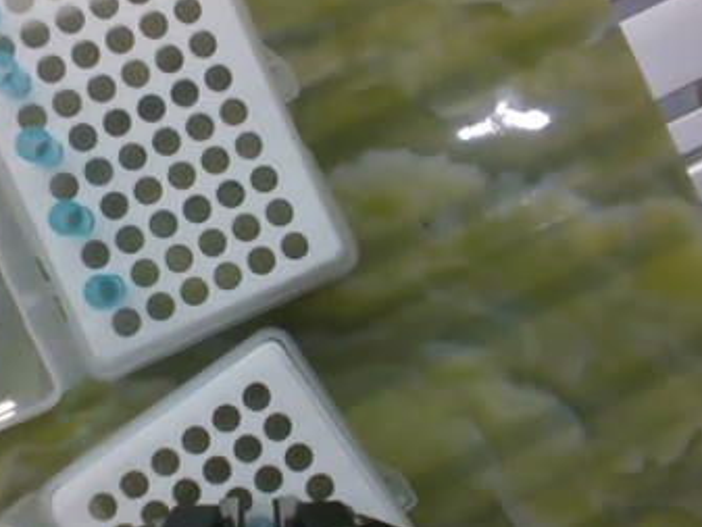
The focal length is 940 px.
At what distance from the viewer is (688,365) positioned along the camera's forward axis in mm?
345

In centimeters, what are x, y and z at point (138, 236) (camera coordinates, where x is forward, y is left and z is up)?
(26.4, 6.1, 0.8)

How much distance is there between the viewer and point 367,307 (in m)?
0.328

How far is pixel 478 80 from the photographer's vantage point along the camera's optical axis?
1.095 feet

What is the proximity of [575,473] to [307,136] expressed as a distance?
0.496 ft

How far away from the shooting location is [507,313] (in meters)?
0.335

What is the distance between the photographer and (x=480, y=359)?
13.14 inches

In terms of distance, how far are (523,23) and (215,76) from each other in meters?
0.124

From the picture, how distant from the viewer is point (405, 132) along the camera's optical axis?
0.330 meters

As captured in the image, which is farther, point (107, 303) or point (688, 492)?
point (688, 492)

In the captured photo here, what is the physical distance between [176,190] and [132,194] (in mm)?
12

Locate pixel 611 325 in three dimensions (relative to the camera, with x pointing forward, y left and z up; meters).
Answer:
(0.340, -0.091, -0.022)

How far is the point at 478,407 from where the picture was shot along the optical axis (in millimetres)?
334

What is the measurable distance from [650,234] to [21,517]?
238 millimetres

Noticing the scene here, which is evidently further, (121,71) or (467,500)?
(467,500)

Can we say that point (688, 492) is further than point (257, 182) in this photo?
Yes

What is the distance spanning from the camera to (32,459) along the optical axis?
31.0cm

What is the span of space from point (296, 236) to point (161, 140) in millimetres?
48

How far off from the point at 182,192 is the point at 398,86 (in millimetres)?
101

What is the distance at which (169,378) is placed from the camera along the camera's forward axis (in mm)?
317

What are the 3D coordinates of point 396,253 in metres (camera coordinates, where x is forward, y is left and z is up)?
(0.330, -0.016, 0.004)
